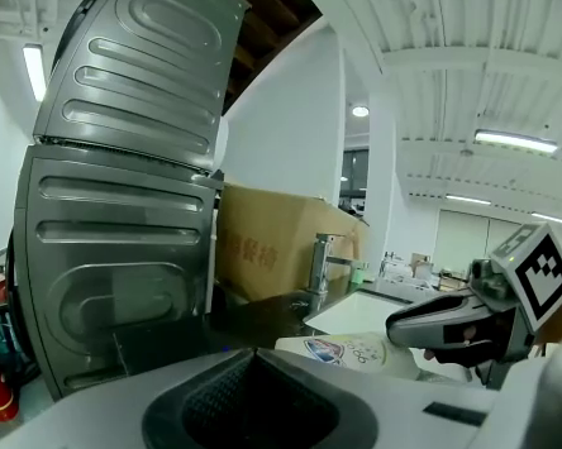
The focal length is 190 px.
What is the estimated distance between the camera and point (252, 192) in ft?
2.40

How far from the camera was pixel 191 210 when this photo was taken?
0.51 m

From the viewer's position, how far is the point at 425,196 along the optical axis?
531.2cm

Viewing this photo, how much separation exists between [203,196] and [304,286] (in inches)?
17.22

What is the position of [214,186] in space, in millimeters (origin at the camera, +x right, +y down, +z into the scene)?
(-201, -121, 567)

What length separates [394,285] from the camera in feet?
2.67

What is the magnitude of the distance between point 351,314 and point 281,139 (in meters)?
1.32

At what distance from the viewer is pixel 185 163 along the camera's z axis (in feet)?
1.58

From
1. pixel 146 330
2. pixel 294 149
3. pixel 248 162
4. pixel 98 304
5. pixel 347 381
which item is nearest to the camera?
pixel 347 381

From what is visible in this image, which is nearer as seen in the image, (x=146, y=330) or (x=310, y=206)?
(x=146, y=330)

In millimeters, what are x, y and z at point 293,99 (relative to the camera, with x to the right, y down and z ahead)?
(115, -980, 1410)

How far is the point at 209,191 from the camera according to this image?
0.55 metres

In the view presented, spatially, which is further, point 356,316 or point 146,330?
point 356,316

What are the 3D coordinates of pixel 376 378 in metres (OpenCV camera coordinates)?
(0.042, 0.061, 0.061)

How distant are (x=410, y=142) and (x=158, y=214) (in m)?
3.91

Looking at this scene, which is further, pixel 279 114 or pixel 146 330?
pixel 279 114

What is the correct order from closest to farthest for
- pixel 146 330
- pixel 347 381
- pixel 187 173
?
pixel 347 381, pixel 146 330, pixel 187 173

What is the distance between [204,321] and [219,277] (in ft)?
1.93

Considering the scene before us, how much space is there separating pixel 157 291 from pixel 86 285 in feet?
0.61

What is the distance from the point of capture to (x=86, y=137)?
0.28 m

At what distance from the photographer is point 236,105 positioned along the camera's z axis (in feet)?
5.66

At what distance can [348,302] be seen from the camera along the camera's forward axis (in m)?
0.54

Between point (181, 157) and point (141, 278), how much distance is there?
1.128 ft
